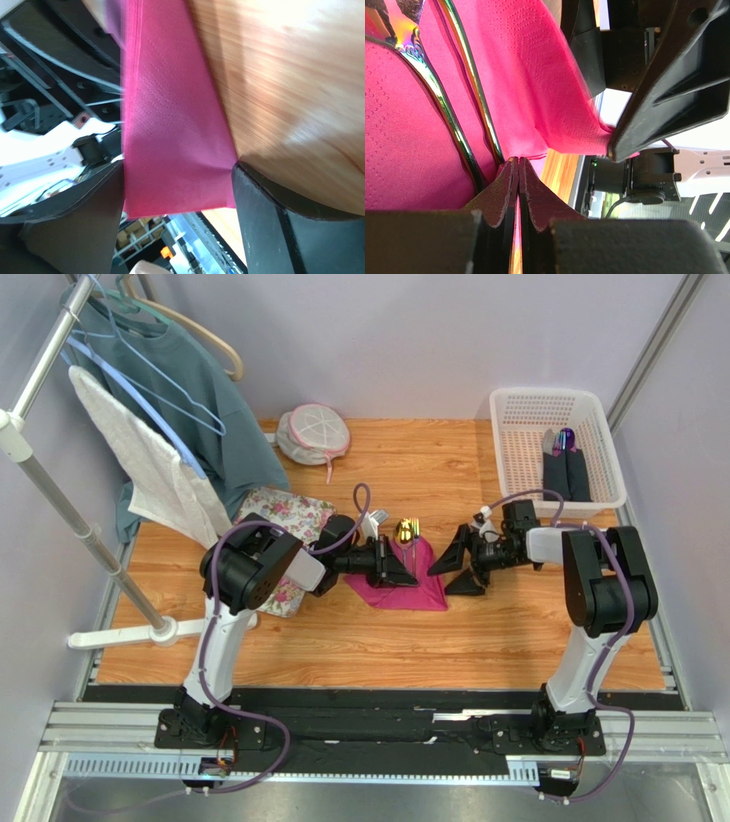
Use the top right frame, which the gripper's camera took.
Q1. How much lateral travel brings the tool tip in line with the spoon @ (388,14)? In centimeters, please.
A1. About 3.3 centimeters left, I think.

